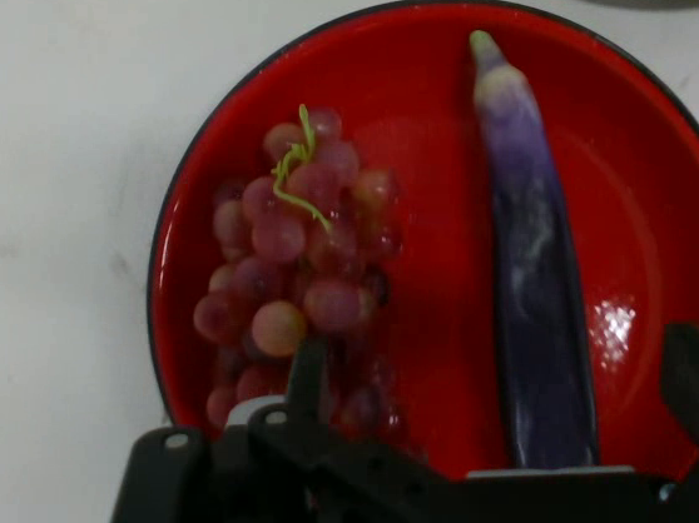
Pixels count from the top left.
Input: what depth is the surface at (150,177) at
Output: The surface at (150,177) appears at a camera distance of 37.3 cm.
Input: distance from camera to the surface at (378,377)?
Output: The distance between the lens and the surface at (378,377) is 31.2 cm.
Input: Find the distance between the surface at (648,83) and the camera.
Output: In this image, the depth of the surface at (648,83) is roughly 29.3 cm.
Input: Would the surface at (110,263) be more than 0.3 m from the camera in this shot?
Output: Yes
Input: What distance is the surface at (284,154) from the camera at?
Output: From where the picture was taken, the surface at (284,154) is about 31.5 cm away.
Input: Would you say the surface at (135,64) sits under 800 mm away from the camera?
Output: Yes
